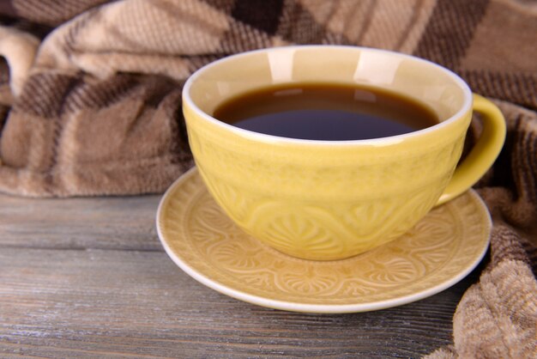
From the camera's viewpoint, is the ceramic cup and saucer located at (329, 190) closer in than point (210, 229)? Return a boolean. True
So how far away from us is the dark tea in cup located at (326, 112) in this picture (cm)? ~40.2 cm
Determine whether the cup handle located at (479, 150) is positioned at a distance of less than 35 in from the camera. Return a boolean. True
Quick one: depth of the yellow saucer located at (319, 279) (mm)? ~355 mm
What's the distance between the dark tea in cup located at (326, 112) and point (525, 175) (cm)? ~10.9 cm
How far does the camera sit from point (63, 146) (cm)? ~46.1 cm
